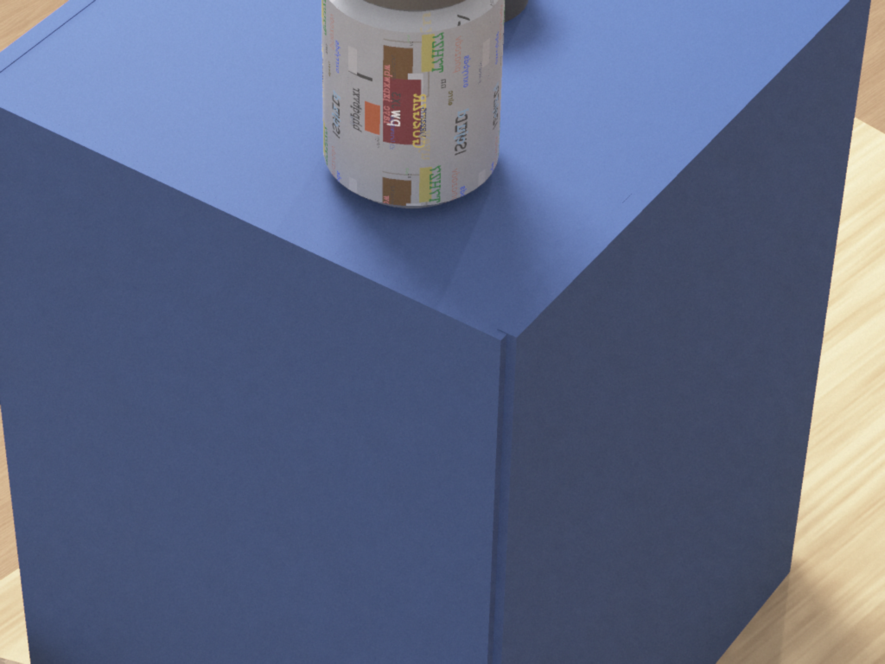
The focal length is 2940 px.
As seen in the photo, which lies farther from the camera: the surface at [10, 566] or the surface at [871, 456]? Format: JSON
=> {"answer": "surface at [10, 566]"}
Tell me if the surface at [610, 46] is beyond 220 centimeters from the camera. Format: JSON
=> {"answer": false}
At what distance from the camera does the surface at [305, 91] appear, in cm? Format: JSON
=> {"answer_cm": 103.7}
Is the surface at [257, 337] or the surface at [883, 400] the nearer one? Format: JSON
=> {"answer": "surface at [257, 337]"}
